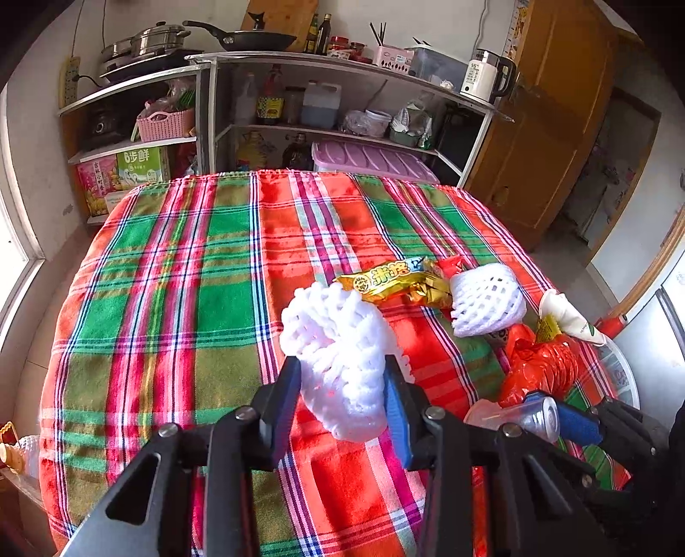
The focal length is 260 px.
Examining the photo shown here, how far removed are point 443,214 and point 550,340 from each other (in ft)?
0.787

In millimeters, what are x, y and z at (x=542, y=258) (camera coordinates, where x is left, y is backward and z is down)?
(-1487, -1490, -265)

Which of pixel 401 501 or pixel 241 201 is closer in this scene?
pixel 401 501

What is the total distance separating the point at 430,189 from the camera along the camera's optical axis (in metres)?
0.379

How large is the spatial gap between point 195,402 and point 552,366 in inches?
8.74

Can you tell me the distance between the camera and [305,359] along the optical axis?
0.376 feet

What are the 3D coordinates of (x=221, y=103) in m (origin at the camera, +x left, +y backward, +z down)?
(0.428, -0.705, -0.697)

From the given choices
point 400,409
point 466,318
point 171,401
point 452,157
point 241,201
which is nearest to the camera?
point 400,409

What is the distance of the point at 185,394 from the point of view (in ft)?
0.422

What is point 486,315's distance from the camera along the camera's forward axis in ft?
0.517

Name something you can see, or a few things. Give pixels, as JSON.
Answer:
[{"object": "white foam net", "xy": [343, 365]}]

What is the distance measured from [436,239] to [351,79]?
113.8 cm

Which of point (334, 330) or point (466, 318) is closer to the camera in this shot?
point (334, 330)

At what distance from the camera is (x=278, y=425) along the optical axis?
0.244 ft

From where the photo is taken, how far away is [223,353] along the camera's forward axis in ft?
0.505

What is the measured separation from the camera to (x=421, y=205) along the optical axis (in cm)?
34.9

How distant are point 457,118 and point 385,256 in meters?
1.260

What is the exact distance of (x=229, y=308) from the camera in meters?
0.178
